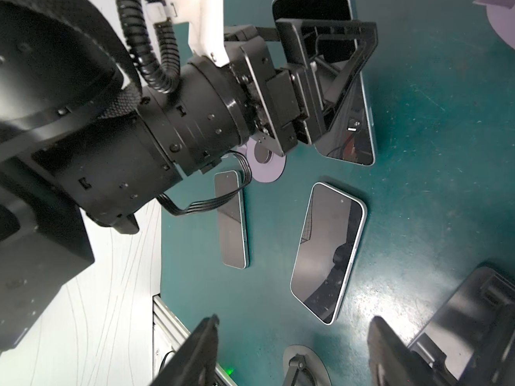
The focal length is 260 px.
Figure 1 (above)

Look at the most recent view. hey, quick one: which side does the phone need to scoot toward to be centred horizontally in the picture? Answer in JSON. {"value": "left"}
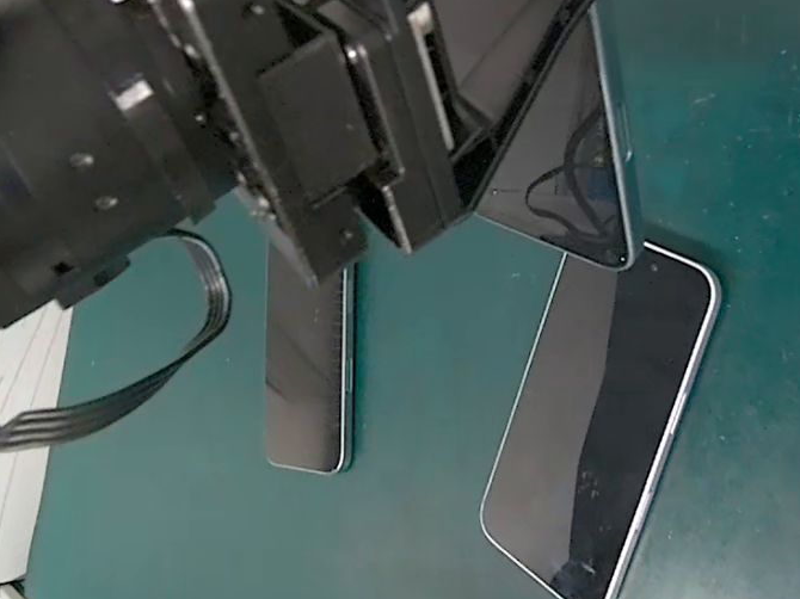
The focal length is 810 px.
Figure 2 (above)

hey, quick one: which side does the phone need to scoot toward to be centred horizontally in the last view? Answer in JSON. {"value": "left"}
